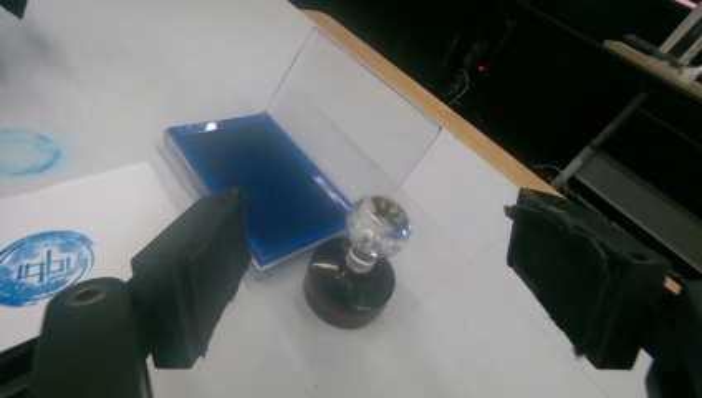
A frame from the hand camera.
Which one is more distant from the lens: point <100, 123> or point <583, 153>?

point <583, 153>

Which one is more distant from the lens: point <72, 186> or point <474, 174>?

point <474, 174>

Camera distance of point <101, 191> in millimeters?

around 223 millimeters

